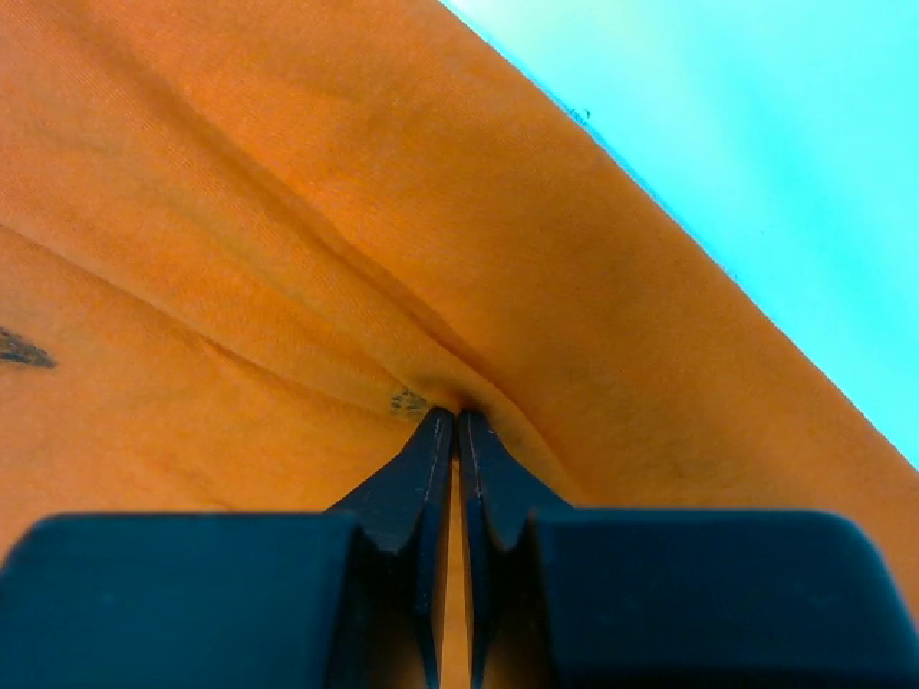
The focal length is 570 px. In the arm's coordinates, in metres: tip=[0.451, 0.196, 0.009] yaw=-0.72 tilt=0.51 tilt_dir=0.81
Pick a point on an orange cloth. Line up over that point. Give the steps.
Orange cloth: at (297, 223)
Spot straight below the gripper: (454, 421)
Offset right in the picture ≈ -0.034 m
Offset up in the picture ≈ 0.053 m
Picture right, in the arm's axes = (cos(yaw), sin(yaw)) = (cos(-0.72), sin(-0.72)) = (0.752, -0.659)
Picture up, in the arm's axes = (-sin(yaw), cos(yaw)) = (0.659, 0.752)
Move = offset right · picture right + offset up · picture up = -0.034 · (0.752, -0.659) + 0.053 · (0.659, 0.752) = (0.009, 0.062) m
Goal = tip + move = (0.451, 0.196) + (0.009, 0.062) = (0.460, 0.258) m
Length of the move = √(0.009² + 0.062²) = 0.063 m
Lined up to begin with (within 0.02 m)? 0.063 ≥ 0.02, so no
